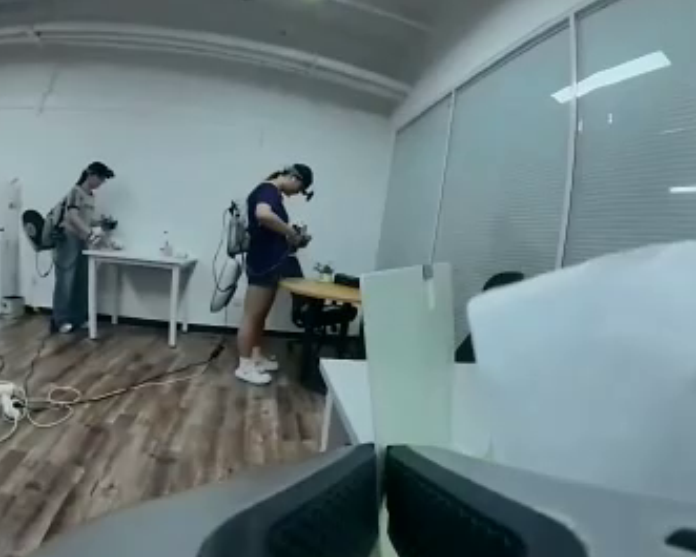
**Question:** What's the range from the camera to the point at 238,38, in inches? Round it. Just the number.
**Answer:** 93

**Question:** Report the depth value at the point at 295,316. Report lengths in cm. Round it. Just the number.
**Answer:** 288

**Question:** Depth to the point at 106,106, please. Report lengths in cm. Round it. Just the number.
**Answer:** 258

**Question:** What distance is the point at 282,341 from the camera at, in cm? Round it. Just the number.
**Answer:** 321

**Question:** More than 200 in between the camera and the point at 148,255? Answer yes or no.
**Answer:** no

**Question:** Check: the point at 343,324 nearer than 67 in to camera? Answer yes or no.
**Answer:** no

